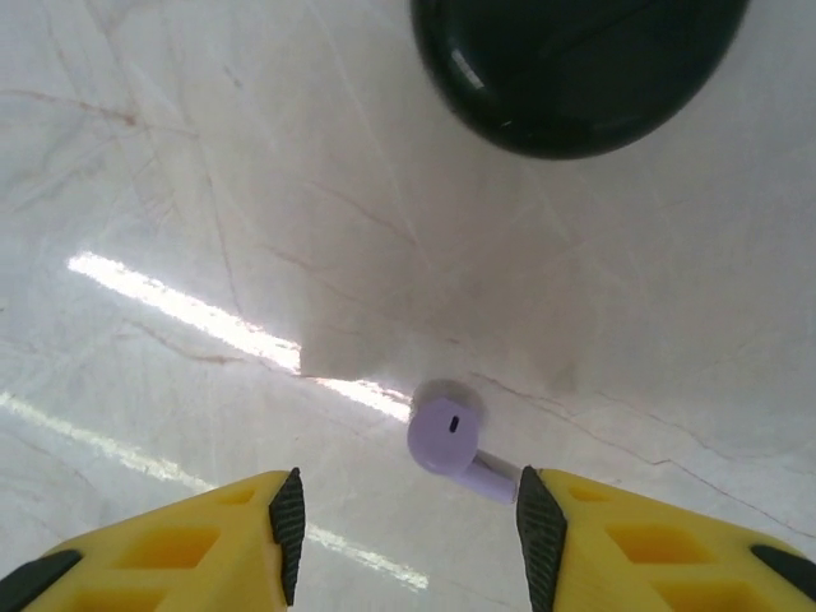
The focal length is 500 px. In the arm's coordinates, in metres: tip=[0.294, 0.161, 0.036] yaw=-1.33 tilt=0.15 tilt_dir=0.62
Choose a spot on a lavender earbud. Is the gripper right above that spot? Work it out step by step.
Lavender earbud: at (445, 437)
Where the gripper would land: (414, 435)
Gap right in the image: about 0.007 m
Gap up in the image: about 0.000 m
Image right, in the arm's axes = (cos(yaw), sin(yaw)) = (cos(-1.33), sin(-1.33)) = (0.238, -0.971)
Image up, in the arm's axes = (-sin(yaw), cos(yaw)) = (0.971, 0.238)
Move = gap right * image right + gap up * image up = 0.007 * (0.238, -0.971) + 0.000 * (0.971, 0.238) = (0.002, -0.007) m
Target = tip + move = (0.294, 0.161) + (0.002, -0.007) = (0.296, 0.154) m
Length of the move = sqrt(0.002^2 + (-0.007)^2) = 0.007 m
Lined up (within 0.02 m)? 0.007 < 0.02, so yes
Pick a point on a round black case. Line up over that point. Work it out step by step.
Round black case: at (576, 64)
Where the gripper would land: (414, 435)
Gap right in the image: about 0.025 m
Gap up in the image: about 0.073 m
Image right, in the arm's axes = (cos(yaw), sin(yaw)) = (cos(-1.33), sin(-1.33)) = (0.238, -0.971)
Image up, in the arm's axes = (-sin(yaw), cos(yaw)) = (0.971, 0.238)
Move = gap right * image right + gap up * image up = 0.025 * (0.238, -0.971) + 0.073 * (0.971, 0.238) = (0.077, -0.007) m
Target = tip + move = (0.294, 0.161) + (0.077, -0.007) = (0.371, 0.154) m
Length of the move = sqrt(0.077^2 + (-0.007)^2) = 0.077 m
Lined up before moving (within 0.02 m)? 0.077 >= 0.02, so no
